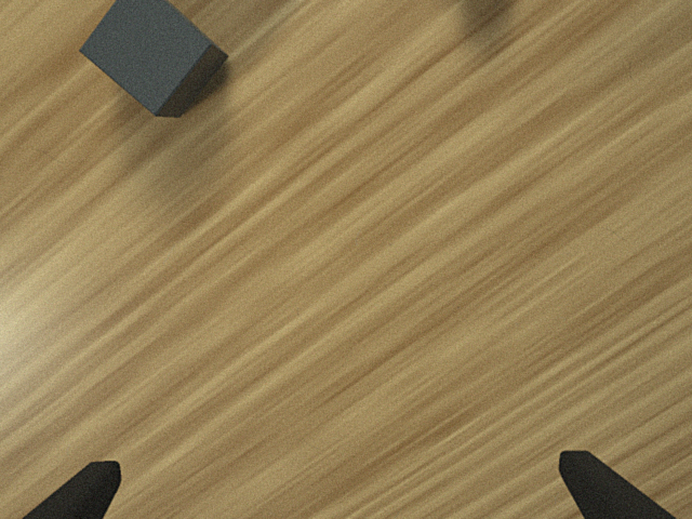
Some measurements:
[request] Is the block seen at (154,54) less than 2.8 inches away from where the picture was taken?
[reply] No.
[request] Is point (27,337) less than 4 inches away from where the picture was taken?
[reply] No.
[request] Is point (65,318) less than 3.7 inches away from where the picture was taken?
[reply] No.
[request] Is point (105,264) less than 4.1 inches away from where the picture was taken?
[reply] No.
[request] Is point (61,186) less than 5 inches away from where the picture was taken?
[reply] No.
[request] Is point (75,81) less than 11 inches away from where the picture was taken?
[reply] Yes.
